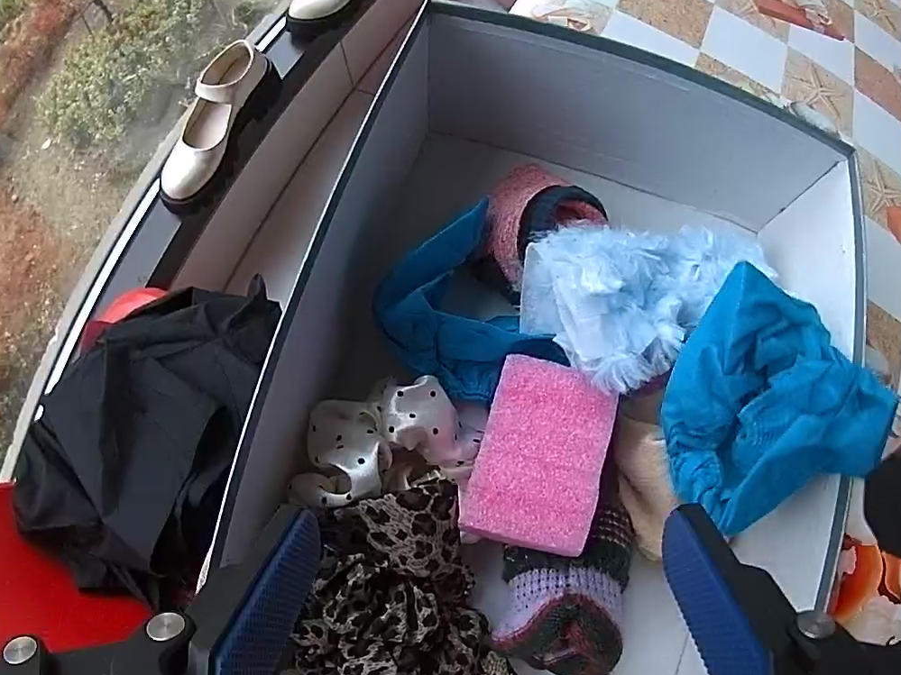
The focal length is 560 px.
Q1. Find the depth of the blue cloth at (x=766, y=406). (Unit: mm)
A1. 165 millimeters

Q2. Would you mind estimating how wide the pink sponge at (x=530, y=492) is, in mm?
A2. 45 millimeters

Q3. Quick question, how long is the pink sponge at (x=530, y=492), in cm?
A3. 6.8 centimeters

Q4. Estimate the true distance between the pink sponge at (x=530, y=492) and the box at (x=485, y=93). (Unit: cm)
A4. 18.3 centimeters

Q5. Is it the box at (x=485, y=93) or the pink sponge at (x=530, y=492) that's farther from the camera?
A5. the box

